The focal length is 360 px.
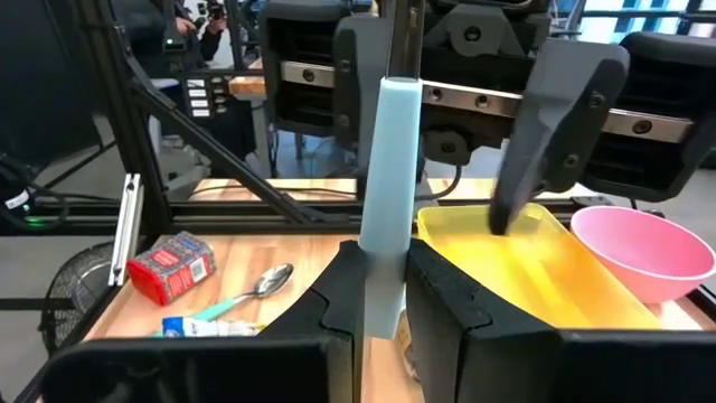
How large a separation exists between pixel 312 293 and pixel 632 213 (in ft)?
1.869

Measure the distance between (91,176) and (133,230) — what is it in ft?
8.808

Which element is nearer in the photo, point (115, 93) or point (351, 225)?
point (115, 93)

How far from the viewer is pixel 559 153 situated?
0.460 feet

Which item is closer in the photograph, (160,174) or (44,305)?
(160,174)

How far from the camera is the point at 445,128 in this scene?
171 mm

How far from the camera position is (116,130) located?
1.565 feet

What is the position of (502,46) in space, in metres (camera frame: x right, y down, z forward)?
(0.060, -0.063, 0.149)

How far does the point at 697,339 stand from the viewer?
3.6 cm

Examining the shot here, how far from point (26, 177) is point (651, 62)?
782 mm

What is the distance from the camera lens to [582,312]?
42.9cm

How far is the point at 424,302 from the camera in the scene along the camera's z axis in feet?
0.285

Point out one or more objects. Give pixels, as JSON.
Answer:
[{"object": "person", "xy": [207, 33]}]

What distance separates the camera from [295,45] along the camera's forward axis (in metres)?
0.172

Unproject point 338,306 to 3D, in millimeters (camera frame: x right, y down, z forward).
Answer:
(-3, 20, 69)

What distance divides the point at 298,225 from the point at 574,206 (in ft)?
1.525

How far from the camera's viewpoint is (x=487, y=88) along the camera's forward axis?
0.153m

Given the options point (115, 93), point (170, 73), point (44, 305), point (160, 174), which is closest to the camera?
point (115, 93)
